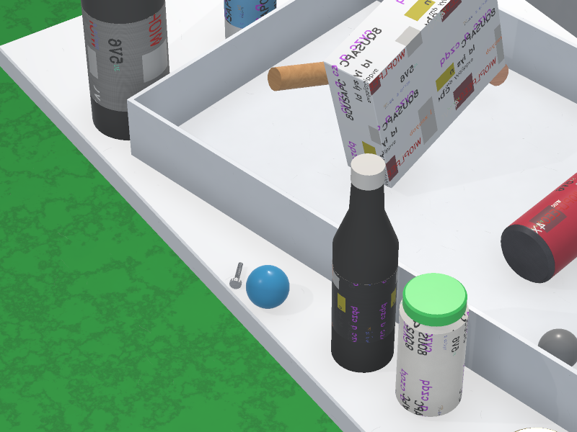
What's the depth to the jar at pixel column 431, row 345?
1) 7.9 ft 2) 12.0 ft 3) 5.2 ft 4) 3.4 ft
3
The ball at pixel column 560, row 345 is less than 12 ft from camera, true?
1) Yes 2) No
1
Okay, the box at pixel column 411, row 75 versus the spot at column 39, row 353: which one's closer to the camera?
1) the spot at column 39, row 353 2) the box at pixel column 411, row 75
2
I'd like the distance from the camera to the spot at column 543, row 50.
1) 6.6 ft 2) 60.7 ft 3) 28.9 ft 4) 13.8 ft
1
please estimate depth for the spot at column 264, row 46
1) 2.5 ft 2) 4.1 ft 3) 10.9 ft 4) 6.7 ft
4
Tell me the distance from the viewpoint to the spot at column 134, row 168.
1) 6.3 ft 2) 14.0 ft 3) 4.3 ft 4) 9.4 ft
1
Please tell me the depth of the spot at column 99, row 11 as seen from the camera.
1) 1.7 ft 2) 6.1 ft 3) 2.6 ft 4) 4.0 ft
2
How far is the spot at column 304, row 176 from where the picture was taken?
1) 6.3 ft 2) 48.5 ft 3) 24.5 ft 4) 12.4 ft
1
